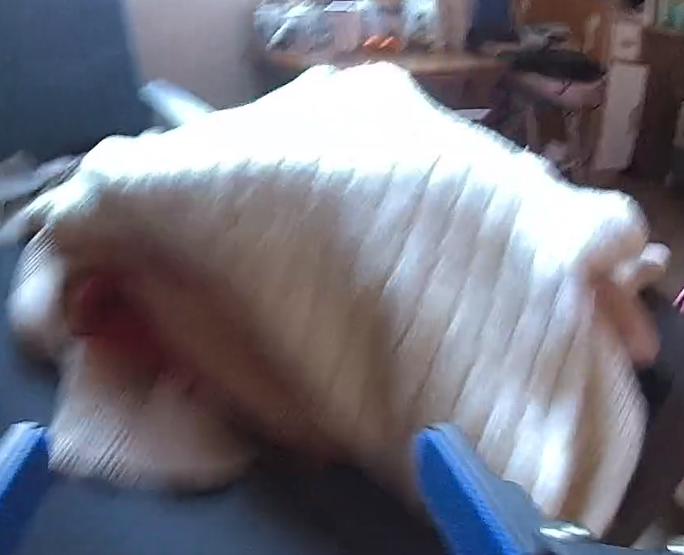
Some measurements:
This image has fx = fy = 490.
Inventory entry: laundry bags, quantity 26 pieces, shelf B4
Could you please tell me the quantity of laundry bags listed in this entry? The entry lists 26 pieces.
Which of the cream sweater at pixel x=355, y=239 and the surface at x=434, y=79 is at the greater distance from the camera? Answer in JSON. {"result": "surface at x=434, y=79"}
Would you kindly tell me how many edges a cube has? A cube has 12 edges.
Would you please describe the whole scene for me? A pale, ribbed knit item is bunched up over a dark surface, with blue gripper tips showing near the bottom of the view. Behind it is a blurry, cluttered room with items on a table and some wooden furniture. Bright light falls on the top of the fabric, and the picture is somewhat blurred.
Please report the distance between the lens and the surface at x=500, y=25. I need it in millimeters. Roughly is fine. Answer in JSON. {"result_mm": 1507}
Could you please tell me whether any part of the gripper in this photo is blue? Yes, the gripper has blue tips.
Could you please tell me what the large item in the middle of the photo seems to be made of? Ribbed knit fabric
